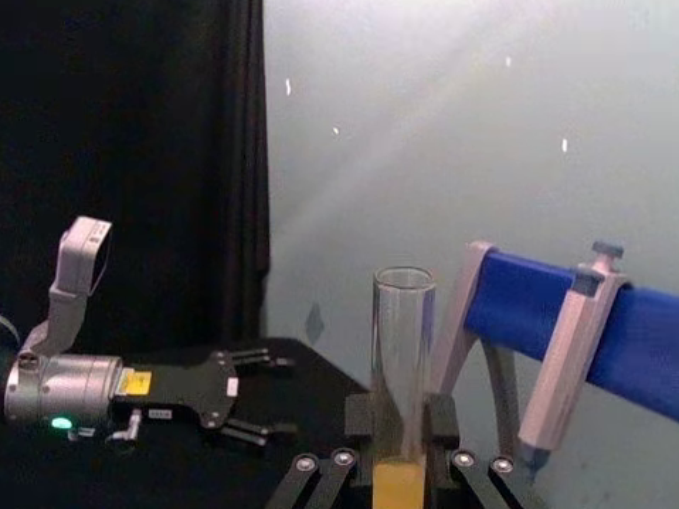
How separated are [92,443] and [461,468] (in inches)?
24.00

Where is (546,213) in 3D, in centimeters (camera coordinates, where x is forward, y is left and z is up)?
(53.3, -20.3, 4.0)

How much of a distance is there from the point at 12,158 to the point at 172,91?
0.924 feet

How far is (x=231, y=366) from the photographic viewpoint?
1.669 ft

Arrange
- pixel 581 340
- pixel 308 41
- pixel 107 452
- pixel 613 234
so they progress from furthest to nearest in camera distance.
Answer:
pixel 308 41, pixel 107 452, pixel 613 234, pixel 581 340

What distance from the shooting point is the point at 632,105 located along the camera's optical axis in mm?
445

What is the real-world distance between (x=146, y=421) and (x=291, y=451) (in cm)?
22.2

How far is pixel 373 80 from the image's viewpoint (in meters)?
0.773

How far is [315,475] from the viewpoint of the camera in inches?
5.29

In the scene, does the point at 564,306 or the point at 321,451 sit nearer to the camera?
the point at 564,306

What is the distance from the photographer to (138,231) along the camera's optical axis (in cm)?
102.8

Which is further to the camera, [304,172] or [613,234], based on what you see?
[304,172]

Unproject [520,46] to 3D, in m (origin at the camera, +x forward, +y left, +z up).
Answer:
(0.544, -0.183, 0.210)

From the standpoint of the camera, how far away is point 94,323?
101.6 centimetres

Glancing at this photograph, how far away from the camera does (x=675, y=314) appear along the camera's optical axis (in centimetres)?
31.6

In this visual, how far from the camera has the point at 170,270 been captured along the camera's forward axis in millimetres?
1068

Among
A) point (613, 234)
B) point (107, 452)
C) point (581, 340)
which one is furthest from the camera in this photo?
point (107, 452)

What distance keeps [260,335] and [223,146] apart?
1.289 ft

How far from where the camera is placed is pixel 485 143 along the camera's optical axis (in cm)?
59.7

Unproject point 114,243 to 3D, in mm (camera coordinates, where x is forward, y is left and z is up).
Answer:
(1011, 398, 21)

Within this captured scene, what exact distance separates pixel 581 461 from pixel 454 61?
0.443m

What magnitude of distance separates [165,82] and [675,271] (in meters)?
0.884

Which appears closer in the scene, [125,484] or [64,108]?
[125,484]
